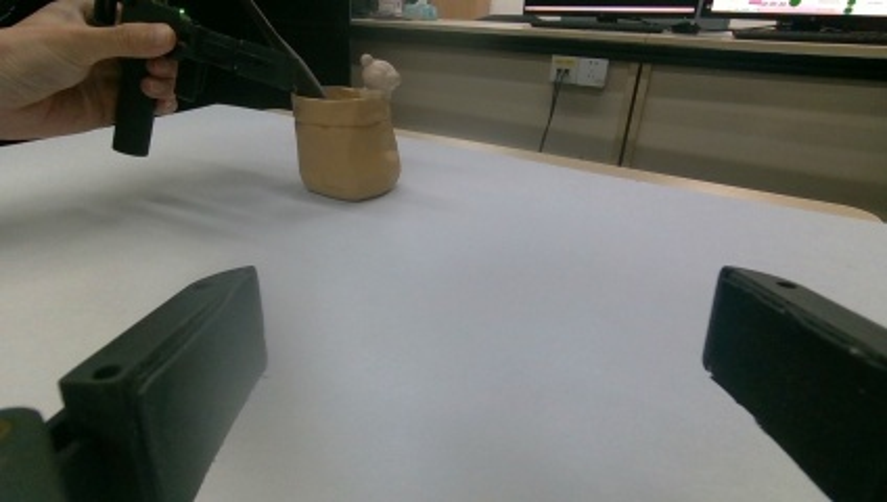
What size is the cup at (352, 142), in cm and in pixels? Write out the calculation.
Actual span ≈ 7.8 cm
Edges: (297, 148), (395, 139)
Span in the image = √((395 − 297)² + (148 − 139)²) = 98 px
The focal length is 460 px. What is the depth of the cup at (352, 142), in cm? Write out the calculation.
Distance = focal length × actual span / span in the image = 460 × 7.8 / 98 = 36.6 cm
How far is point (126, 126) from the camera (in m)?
0.32
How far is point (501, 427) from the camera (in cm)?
17.4
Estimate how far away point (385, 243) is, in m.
0.30
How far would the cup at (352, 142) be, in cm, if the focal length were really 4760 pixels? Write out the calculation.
Distance = focal length × actual span / span in the image = 4760 × 7.8 / 98 = 378.9 cm
